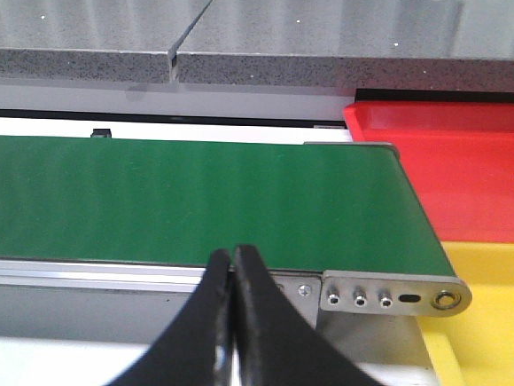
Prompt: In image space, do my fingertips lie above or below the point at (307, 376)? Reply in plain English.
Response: The fingertips appear above the point at (307, 376) in the image.

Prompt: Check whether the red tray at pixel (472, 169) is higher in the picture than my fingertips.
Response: Yep.

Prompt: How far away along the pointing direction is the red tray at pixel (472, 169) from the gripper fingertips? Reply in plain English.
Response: Looking down the gripper's axis, the fingertips are behind the red tray at pixel (472, 169) by 33.9 centimeters.

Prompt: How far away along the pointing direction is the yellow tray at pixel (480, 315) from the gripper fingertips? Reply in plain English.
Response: Looking down the gripper's axis, the fingertips are behind the yellow tray at pixel (480, 315) by 15.0 centimeters.

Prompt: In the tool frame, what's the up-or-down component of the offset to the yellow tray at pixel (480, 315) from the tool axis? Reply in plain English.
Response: From the hand camera's perspective, the yellow tray at pixel (480, 315) is offset from the gripper centerline by 13.4 centimeters down.

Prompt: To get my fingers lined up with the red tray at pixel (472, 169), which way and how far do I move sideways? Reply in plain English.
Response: The arm's lateral step to align the jaws with the red tray at pixel (472, 169) is 25.3 centimeters right.

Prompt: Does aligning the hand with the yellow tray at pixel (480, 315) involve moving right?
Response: yep

